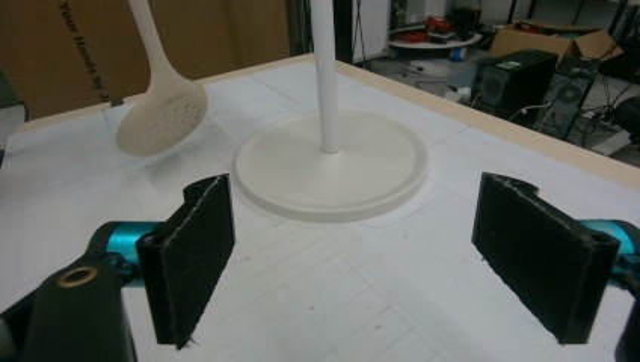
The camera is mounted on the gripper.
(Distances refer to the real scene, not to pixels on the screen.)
straight-line distance the spot at pixel (462,183) to the spot at pixel (513,106) = 170.4 cm
camera-nearest of the spot at pixel (495,77) and the spot at pixel (261,142) = The spot at pixel (261,142)
depth gap the spot at pixel (592,30) vs the spot at pixel (79,121) = 190.8 cm
